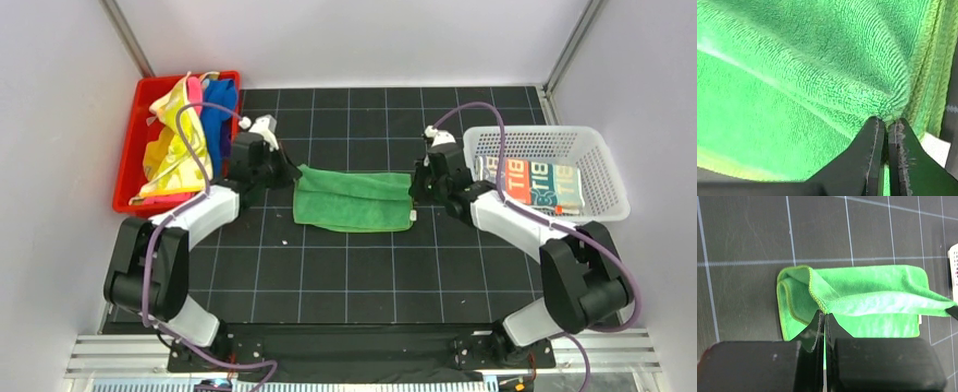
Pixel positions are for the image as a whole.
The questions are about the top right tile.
Judging by depth only, is the spot at column 873, row 127 nearer to the viewer than the spot at column 930, row 59? (Y/N)
=> Y
Compute the depth of the spot at column 700, row 41 in camera coordinates.
=> 19.6 centimeters
Find the depth of the small white tag at pixel column 938, row 148.
=> 20.8 centimeters
I need the actual distance from the small white tag at pixel column 938, row 148 to the spot at column 930, row 59, not the on-screen one.
=> 5.7 centimeters
What's the distance from my viewpoint to the spot at column 882, row 57?
=> 16.2 centimeters
Is the spot at column 877, row 118 or the spot at column 949, row 61 the nearer one?
=> The spot at column 877, row 118
Taking 23 centimeters as the threshold, is the spot at column 849, row 148 beyond it from the camera? (Y/N)
=> N
Could you tell me how far apart the spot at column 882, row 57 and the spot at column 700, row 41 really are?
=> 8.9 centimeters
